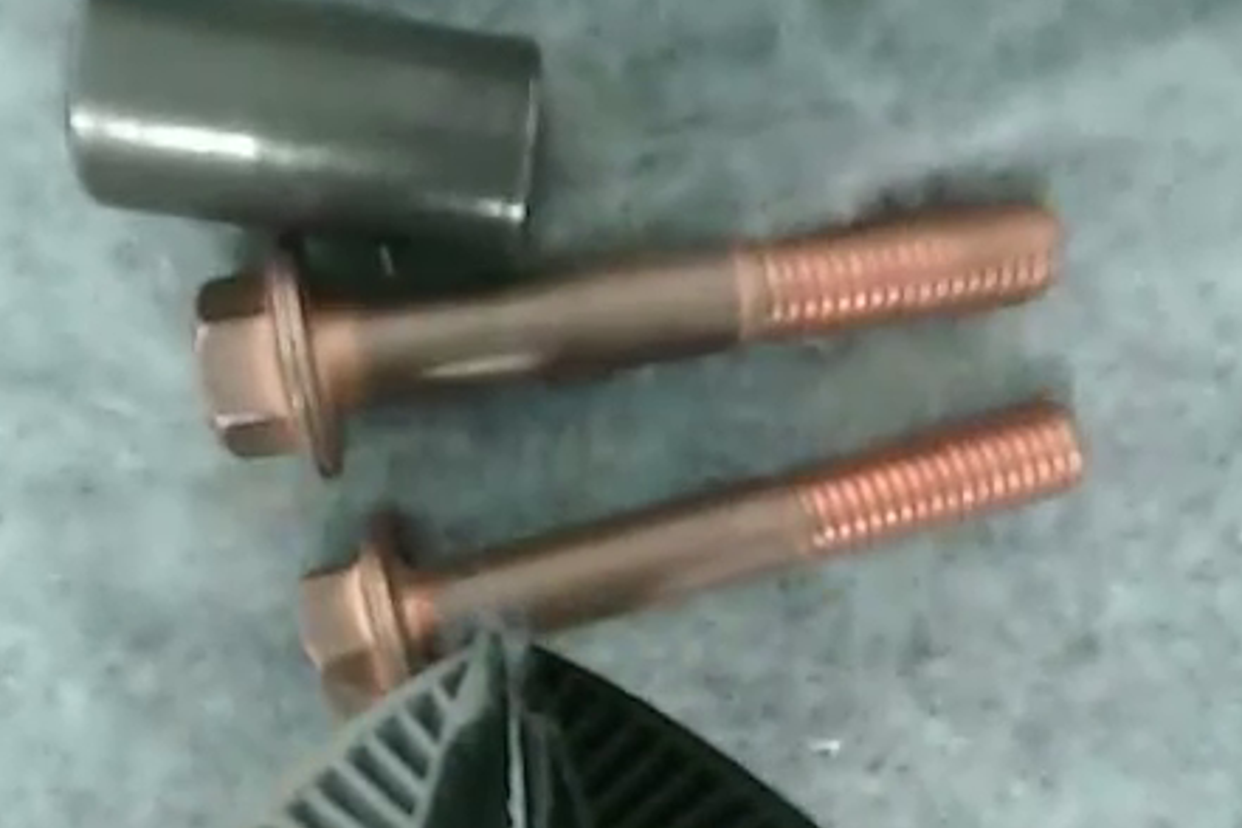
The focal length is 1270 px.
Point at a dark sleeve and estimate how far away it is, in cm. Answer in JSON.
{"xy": [302, 108], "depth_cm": 11.3}
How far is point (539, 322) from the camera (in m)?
0.128
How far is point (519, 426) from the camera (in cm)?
14.0
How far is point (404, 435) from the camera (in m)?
0.138
